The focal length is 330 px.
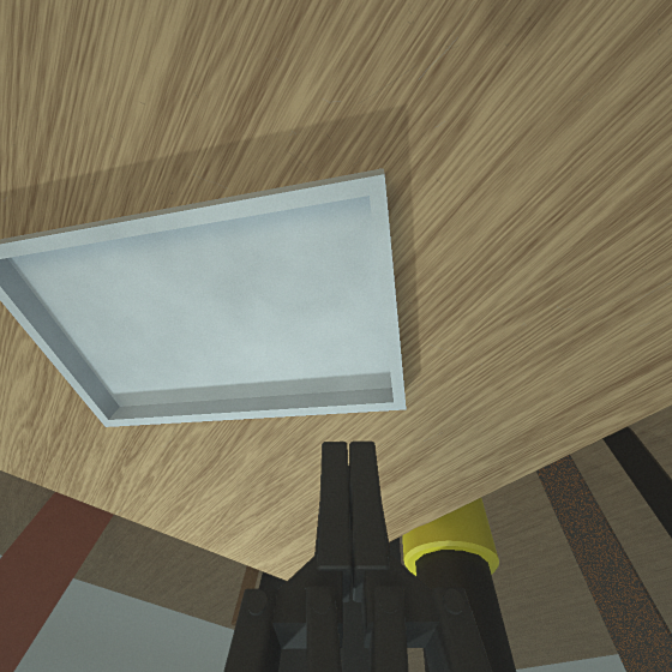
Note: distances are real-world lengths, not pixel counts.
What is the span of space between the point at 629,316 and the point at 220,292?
8.98 inches

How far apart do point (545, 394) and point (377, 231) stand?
0.527ft

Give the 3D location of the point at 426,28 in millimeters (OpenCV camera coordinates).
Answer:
(34, -115, 124)

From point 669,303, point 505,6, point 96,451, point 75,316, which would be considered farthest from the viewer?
point 96,451

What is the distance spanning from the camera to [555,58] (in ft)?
0.411

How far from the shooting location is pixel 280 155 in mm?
152

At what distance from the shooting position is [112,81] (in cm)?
14.2

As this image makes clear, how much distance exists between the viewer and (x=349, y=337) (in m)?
0.203

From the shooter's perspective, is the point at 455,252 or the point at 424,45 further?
the point at 455,252

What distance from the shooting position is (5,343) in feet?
0.775

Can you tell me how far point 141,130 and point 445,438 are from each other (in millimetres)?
262

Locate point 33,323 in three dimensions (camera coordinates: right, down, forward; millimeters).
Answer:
(-185, -8, 203)

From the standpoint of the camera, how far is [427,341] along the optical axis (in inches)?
7.98

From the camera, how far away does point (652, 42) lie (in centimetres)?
12.1

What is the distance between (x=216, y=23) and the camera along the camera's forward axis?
12.8 centimetres

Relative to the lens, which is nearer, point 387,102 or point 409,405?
point 387,102

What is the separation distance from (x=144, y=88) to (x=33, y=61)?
47 millimetres
